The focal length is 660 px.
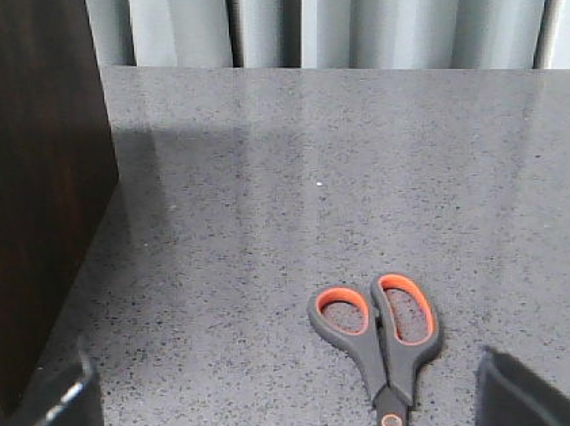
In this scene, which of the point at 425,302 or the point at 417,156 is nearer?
the point at 425,302

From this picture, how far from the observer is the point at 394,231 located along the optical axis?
48.0cm

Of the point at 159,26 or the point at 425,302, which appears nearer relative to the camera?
the point at 425,302

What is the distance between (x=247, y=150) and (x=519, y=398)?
504mm

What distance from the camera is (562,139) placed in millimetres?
586

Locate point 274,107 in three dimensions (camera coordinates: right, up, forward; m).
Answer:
(-0.011, 0.104, 0.657)

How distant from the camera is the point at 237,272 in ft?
1.46

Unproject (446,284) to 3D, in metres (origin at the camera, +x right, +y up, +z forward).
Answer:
(0.105, -0.047, 0.431)

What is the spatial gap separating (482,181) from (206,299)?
250 mm

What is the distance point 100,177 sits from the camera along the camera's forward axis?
0.50 m

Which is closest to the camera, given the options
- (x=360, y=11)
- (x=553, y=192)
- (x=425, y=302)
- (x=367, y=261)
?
(x=425, y=302)

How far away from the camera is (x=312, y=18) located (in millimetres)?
702

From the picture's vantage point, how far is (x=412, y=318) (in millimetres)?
404

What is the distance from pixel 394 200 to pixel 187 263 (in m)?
0.17

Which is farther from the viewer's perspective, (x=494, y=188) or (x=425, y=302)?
(x=494, y=188)

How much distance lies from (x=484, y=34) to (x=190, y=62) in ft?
1.06

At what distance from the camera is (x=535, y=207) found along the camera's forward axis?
1.647 feet

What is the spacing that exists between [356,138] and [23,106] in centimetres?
31.8

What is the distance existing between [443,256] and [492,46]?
1.202 feet

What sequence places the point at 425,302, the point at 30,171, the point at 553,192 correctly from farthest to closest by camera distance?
the point at 553,192 > the point at 425,302 > the point at 30,171

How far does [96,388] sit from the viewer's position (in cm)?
11.0

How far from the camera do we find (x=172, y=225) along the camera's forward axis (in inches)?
19.44

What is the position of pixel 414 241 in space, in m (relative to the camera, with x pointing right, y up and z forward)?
(0.093, -0.020, 0.471)
